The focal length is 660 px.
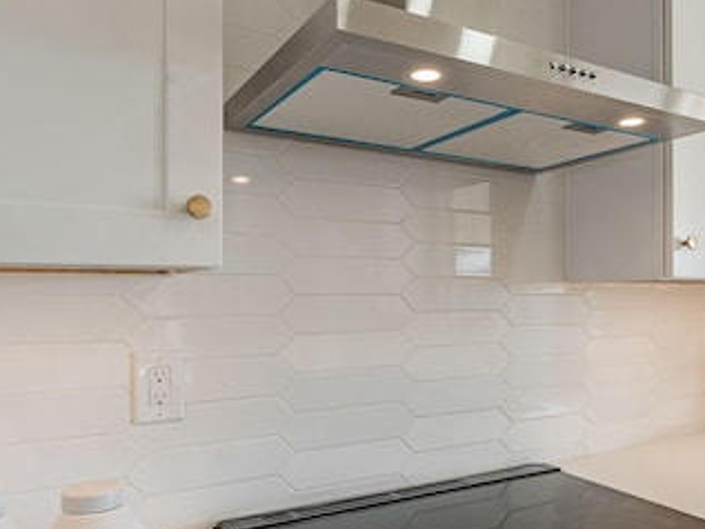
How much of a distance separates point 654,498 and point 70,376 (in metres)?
1.12

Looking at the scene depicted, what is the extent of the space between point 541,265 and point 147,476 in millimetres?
964

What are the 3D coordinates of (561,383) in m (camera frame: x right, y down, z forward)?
(0.52, 0.30, 1.58)

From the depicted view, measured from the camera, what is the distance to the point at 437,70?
2.97 ft

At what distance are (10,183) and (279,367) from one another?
2.00 feet

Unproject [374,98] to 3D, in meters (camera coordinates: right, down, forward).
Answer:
(0.04, -0.26, 1.04)

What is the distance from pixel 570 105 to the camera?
102 cm

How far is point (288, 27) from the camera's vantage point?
1.32 m

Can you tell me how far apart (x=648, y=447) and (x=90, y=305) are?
1.39m

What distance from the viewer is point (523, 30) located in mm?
1556

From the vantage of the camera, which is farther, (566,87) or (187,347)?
(187,347)

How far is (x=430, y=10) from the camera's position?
1.18 meters

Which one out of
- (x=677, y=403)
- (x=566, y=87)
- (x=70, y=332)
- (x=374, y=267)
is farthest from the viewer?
(x=677, y=403)

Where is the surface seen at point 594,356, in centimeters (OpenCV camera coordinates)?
(63, 24, 163)

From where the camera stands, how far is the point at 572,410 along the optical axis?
160 centimetres

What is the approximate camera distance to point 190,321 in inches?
47.9

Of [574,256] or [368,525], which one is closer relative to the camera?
[368,525]

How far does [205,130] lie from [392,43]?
27 cm

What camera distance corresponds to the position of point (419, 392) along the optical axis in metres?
1.41

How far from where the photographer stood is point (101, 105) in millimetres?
849

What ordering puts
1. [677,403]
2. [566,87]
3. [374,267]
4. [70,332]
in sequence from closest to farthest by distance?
[566,87] → [70,332] → [374,267] → [677,403]

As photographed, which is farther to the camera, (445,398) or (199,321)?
(445,398)

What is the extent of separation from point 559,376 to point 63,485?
108 cm
